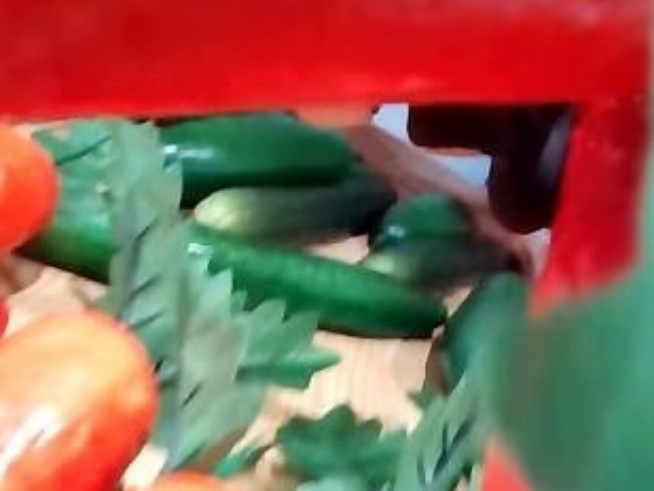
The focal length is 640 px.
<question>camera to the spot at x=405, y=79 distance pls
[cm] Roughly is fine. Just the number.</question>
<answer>5</answer>
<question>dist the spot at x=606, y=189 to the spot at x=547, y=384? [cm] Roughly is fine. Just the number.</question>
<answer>2</answer>
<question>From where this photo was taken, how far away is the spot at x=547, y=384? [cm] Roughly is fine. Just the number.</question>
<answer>7</answer>
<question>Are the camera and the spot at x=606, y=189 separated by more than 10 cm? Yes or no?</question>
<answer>no</answer>
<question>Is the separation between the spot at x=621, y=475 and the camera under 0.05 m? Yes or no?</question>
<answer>no</answer>
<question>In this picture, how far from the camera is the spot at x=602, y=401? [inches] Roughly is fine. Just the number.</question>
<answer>3</answer>
